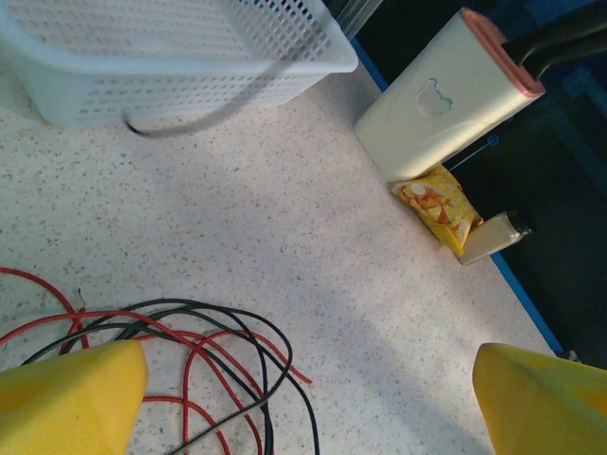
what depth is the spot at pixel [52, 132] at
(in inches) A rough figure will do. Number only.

11

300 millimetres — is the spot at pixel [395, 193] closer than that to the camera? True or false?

false

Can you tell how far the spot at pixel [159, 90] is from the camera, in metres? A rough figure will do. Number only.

0.29

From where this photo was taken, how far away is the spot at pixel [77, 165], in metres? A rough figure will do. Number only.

0.29

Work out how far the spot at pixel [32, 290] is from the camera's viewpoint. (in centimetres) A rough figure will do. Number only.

23

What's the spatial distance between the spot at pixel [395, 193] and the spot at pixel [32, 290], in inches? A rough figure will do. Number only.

17

